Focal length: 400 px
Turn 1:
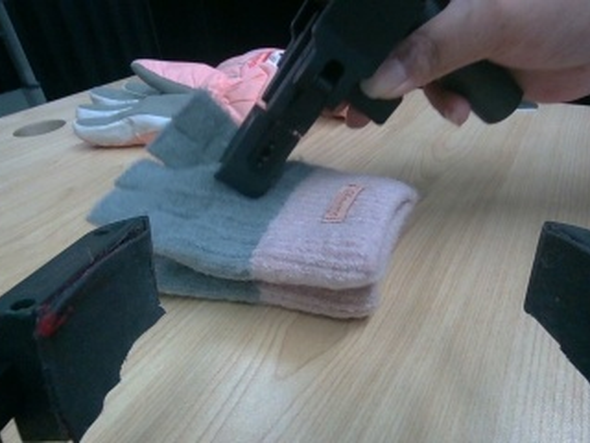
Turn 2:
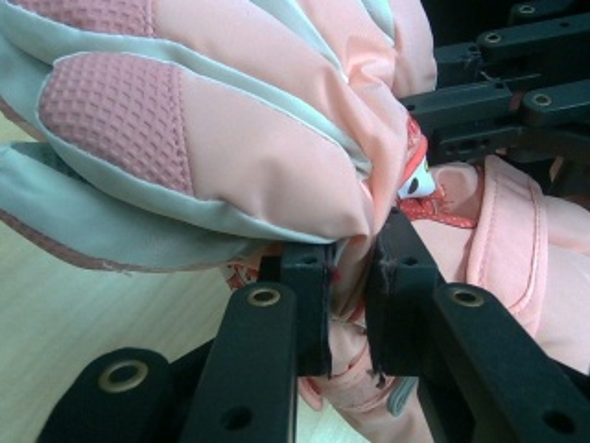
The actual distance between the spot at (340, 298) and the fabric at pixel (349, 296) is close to 0.002 m.
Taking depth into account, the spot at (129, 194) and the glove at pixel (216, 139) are 0.019 m apart.
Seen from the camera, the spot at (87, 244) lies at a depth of 0.078 m.
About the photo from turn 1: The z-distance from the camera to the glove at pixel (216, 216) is 0.187 m.
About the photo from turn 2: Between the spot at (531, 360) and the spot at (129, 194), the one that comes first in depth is the spot at (531, 360).
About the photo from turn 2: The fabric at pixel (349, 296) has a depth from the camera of 0.091 m.
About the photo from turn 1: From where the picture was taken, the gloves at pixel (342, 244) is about 0.162 m away.
